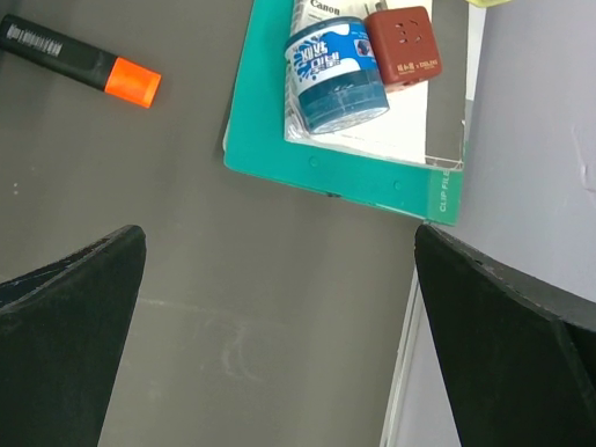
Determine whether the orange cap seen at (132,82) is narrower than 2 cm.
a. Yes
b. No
b. No
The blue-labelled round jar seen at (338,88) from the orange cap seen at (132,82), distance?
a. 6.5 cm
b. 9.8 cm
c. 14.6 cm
c. 14.6 cm
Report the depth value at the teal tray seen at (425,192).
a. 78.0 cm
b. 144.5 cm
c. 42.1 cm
c. 42.1 cm
